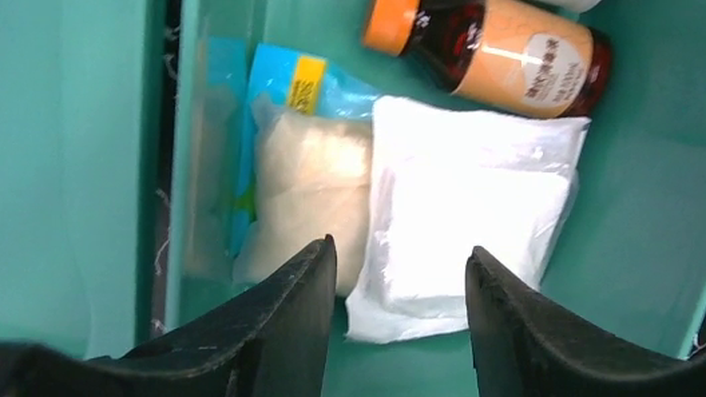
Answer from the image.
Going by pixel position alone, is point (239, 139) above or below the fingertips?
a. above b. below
a. above
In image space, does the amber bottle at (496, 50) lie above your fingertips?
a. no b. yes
b. yes
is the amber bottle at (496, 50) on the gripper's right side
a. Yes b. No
a. Yes
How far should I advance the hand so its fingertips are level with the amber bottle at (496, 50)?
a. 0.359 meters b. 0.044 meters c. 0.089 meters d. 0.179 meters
c. 0.089 meters
